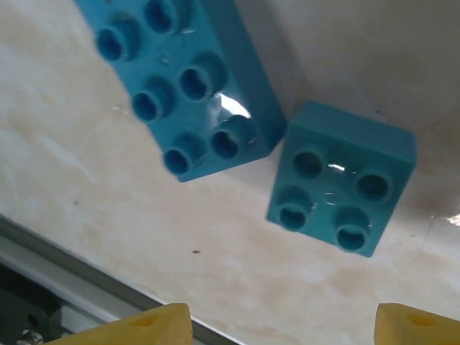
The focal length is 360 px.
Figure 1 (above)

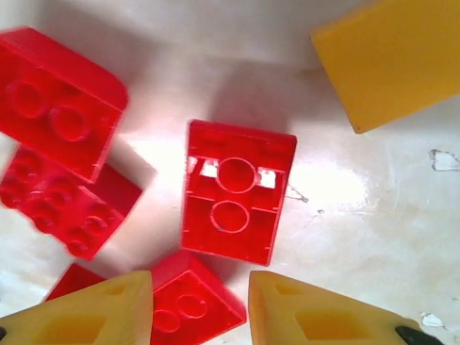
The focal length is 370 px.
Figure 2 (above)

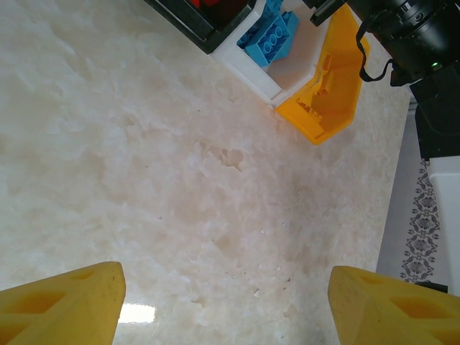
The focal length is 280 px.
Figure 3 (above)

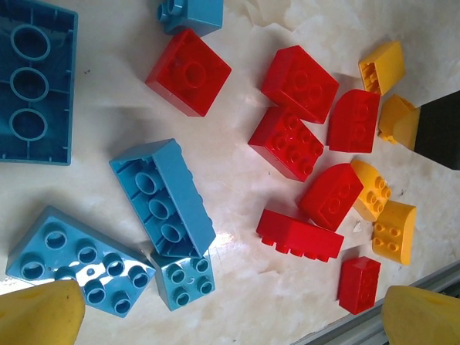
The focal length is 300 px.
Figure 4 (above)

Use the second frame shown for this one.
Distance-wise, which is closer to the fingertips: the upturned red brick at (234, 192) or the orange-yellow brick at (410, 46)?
The upturned red brick
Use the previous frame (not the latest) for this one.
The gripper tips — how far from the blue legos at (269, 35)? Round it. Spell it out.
Thirty-three centimetres
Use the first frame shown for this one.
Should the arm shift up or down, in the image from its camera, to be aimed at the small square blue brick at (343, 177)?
Up
